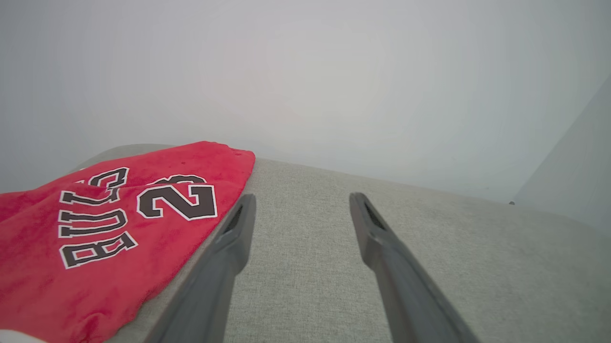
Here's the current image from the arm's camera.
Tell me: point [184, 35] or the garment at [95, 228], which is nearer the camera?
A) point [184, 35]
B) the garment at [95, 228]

B)

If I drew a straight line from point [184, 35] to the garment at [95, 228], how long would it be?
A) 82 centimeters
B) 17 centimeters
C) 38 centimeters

C)

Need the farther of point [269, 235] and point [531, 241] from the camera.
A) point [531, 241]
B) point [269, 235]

A)

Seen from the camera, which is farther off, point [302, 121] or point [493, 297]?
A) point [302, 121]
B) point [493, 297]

A)

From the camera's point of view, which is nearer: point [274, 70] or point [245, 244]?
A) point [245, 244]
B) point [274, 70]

A)

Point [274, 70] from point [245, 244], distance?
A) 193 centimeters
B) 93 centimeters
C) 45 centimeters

C)

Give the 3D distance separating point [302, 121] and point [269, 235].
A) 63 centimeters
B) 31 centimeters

B)

